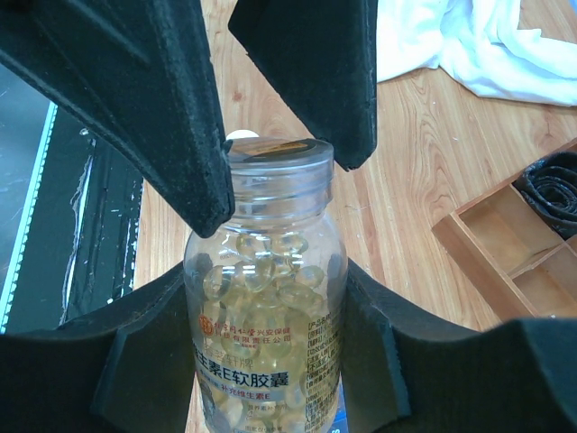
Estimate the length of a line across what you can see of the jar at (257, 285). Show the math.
True size ≈ 4.6 cm
Edges: (186, 285), (344, 285)
Size in the image = 344 - 186 = 158 px
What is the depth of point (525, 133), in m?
0.488
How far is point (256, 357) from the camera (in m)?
0.094
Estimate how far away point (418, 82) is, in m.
0.516
